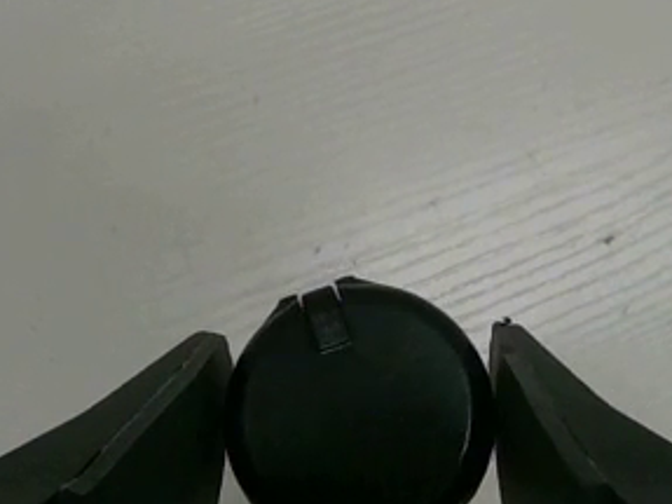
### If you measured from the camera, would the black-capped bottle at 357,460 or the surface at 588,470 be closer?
the surface at 588,470

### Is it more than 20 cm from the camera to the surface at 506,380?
nope

